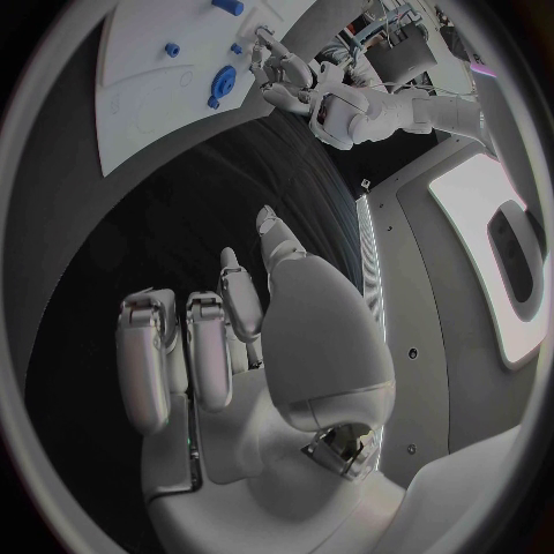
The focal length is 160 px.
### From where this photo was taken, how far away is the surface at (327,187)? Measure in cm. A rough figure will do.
Close to 187 cm.

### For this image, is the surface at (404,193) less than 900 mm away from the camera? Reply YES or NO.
NO

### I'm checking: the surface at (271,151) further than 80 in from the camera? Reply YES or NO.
NO

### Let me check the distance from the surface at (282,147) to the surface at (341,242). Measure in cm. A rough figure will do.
About 105 cm apart.

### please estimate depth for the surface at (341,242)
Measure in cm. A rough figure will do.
It's roughly 168 cm from the lens.

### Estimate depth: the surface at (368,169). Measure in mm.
About 2592 mm.

